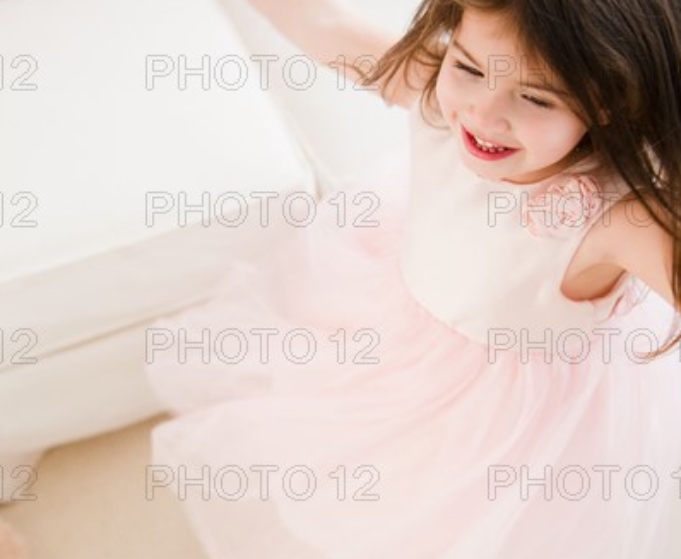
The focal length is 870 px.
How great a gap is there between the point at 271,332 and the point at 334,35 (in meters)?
0.36

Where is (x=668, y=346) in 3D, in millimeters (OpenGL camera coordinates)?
(297, -61, -795)

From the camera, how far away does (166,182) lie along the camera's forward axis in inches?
43.5

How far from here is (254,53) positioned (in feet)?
4.43

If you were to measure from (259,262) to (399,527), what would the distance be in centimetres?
42

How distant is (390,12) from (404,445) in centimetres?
70

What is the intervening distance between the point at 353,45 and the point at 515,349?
15.6 inches

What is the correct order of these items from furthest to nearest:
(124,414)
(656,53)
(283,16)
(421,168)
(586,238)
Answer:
(124,414) > (283,16) > (421,168) > (586,238) > (656,53)

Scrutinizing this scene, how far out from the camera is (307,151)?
122 cm

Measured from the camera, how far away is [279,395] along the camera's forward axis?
100 centimetres

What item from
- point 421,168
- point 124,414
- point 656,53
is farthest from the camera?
point 124,414

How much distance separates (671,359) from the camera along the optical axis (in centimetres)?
92

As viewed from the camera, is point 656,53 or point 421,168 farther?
point 421,168

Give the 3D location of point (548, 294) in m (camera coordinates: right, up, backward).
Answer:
(0.19, -0.01, -0.81)

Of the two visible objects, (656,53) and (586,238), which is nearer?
(656,53)

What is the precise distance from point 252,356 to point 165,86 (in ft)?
1.33

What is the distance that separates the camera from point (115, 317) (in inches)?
45.1

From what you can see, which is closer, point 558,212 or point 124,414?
point 558,212

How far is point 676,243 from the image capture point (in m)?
0.67

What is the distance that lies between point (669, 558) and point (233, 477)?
489mm

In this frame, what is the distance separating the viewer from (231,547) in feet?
3.34

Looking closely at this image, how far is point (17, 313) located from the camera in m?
1.08

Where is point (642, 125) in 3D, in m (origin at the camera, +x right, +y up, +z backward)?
(0.22, 0.11, -0.66)
